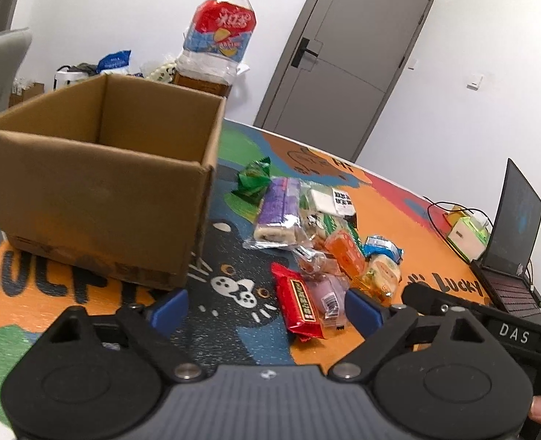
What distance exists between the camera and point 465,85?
1049 mm

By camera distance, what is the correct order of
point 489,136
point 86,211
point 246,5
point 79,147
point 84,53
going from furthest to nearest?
point 84,53 > point 489,136 > point 246,5 > point 86,211 > point 79,147

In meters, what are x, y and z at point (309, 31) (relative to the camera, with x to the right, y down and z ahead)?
(0.268, -1.296, 1.527)

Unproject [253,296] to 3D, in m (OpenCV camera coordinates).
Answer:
(-0.013, 0.060, 0.209)

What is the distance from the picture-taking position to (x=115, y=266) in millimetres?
153

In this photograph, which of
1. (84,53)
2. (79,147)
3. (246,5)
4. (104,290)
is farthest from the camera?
(84,53)

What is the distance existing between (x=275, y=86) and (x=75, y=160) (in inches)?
74.44

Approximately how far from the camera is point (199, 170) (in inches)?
4.70

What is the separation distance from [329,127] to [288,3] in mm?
993

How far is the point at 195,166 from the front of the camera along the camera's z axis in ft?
0.388

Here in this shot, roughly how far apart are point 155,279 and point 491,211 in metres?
1.204

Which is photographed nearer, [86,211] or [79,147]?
[79,147]

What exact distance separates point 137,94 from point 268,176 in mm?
185

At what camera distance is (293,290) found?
0.203m

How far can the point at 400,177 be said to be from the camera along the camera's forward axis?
1514mm

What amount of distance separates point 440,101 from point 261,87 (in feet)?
3.908

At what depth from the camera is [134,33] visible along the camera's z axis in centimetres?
141.1

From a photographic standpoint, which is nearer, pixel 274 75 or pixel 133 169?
pixel 133 169

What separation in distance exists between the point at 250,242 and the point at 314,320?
3.83 inches

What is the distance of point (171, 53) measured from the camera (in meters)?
1.546

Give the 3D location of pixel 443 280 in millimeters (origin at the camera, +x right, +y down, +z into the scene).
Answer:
(271, 93, 355)

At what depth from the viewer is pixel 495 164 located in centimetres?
85.0

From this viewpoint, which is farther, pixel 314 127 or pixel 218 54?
pixel 314 127
